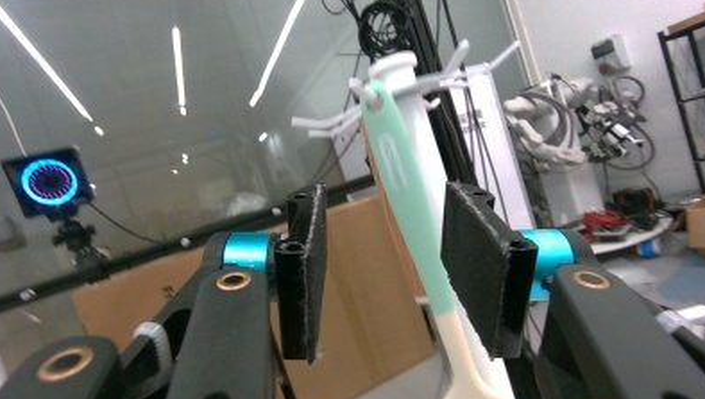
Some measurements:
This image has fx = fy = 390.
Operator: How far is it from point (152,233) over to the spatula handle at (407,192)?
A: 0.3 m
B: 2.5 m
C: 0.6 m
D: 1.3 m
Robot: B
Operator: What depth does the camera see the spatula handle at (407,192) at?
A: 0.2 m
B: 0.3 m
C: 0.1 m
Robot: A
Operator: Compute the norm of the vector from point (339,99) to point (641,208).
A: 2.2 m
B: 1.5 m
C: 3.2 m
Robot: A
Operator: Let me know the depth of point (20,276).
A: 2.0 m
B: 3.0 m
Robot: A
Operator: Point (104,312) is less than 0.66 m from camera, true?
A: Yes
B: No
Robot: B
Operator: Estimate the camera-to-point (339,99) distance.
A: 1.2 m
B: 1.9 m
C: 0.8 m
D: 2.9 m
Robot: D
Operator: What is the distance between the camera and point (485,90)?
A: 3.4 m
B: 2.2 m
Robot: B
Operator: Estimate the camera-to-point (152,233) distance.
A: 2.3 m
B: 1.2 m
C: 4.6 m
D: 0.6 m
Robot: A
